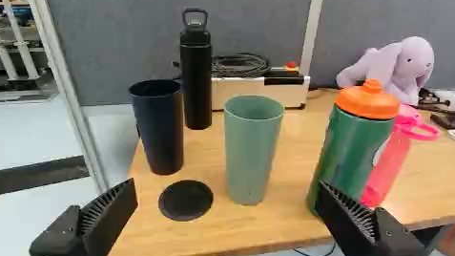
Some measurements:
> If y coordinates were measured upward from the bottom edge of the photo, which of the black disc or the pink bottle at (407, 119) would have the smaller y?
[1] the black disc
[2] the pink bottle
[1]
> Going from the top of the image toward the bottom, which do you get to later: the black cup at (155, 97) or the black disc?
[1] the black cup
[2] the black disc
[2]
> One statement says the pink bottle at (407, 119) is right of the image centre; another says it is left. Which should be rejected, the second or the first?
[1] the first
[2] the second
[2]
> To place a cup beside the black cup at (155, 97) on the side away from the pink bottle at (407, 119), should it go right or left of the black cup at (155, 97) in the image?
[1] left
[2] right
[1]
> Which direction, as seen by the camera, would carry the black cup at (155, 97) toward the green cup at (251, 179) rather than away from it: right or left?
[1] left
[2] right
[2]
